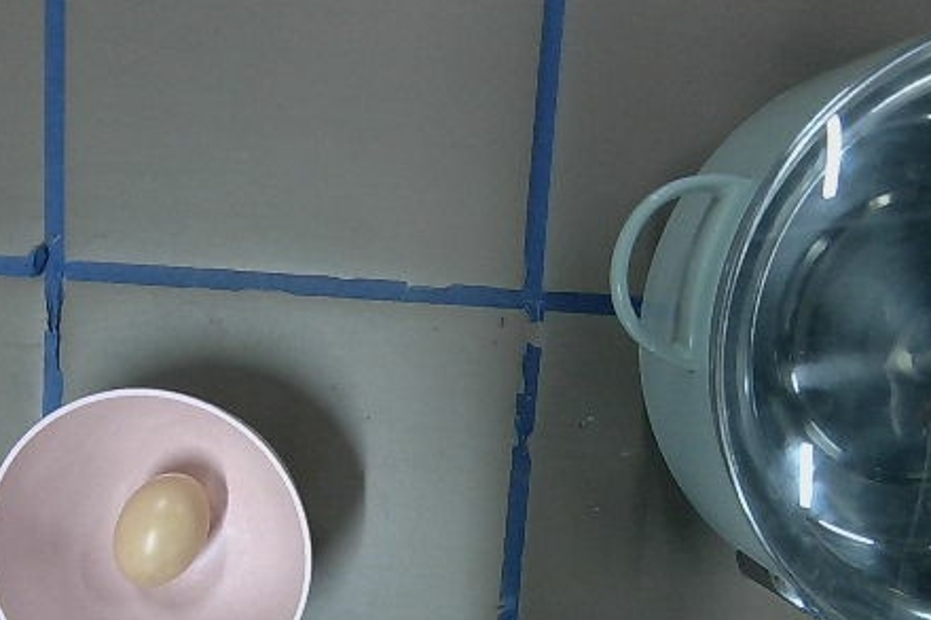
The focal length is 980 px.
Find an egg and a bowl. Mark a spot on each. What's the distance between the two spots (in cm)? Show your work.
Egg: at (159, 530), depth ≈ 47.6 cm
Bowl: at (60, 608), depth ≈ 47.2 cm
Offset across the image ≈ 6.0 cm
Depth offset = 47.6 − 47.2 = 0.4 cm
Straight-line distance = √(offset across the image² + depth offset²) = √(6.0² + 0.4²) = 6.0 cm
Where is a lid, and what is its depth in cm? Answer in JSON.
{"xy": [902, 377], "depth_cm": 44.6}
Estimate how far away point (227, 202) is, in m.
0.48
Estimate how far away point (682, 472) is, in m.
0.42
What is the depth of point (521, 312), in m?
0.48
